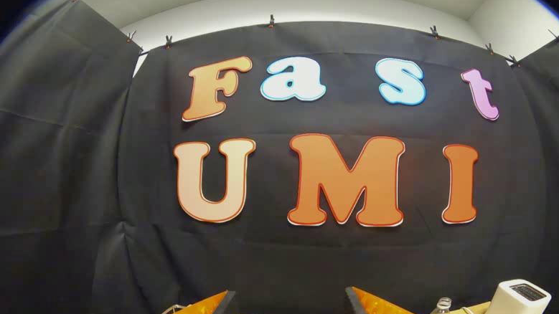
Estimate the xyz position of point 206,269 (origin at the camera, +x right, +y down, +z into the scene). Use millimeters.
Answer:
(-264, 438, 687)

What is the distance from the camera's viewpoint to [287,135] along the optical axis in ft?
2.33

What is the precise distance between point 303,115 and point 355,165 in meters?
0.24

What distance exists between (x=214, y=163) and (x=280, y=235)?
34.0 cm

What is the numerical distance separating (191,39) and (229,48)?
0.913 ft

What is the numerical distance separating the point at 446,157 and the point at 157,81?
3.878ft

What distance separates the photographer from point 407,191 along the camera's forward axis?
613 mm

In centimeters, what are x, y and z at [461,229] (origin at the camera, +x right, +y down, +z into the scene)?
(58.8, 23.6, 53.0)

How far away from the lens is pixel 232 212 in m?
0.69

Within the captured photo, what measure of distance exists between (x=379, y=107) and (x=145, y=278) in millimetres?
1058

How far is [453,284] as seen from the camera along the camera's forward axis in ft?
1.57

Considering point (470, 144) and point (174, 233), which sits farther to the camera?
point (174, 233)

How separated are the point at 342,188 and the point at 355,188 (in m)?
0.04

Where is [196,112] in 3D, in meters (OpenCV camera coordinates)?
(-0.302, -0.192, 0.798)

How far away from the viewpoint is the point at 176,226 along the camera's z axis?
0.73 m

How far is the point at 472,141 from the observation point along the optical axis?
58.3 centimetres

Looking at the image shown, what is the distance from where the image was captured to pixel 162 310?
0.61m

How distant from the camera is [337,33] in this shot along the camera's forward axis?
79.8 centimetres

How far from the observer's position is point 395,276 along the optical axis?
1.826 ft

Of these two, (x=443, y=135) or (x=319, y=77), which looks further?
(x=319, y=77)
